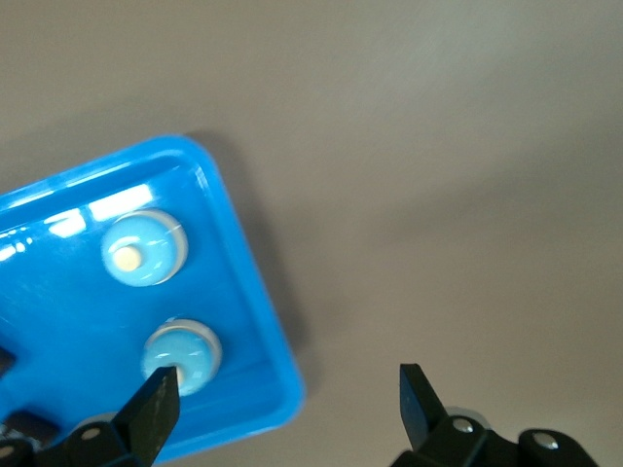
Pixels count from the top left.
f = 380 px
forward gap from the gripper tips along the gripper's pointing direction to the bright blue tray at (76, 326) - 17.5 centimetres
the bright blue tray horizontal side vs hand - Left
